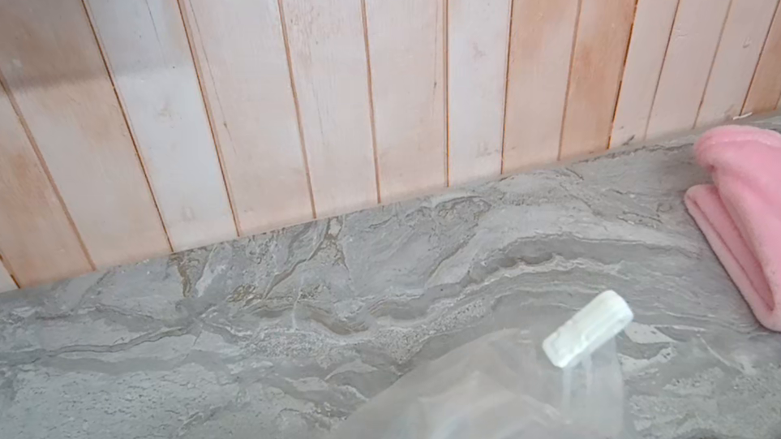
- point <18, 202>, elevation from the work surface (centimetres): 5.8
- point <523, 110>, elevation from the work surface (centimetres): 4.5
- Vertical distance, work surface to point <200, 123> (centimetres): 9.2
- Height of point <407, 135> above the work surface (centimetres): 4.5
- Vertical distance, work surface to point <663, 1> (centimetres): 12.3
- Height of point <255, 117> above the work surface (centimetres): 8.8
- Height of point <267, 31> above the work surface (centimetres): 15.1
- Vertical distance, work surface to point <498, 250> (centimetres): 0.0
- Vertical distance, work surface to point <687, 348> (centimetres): 0.0
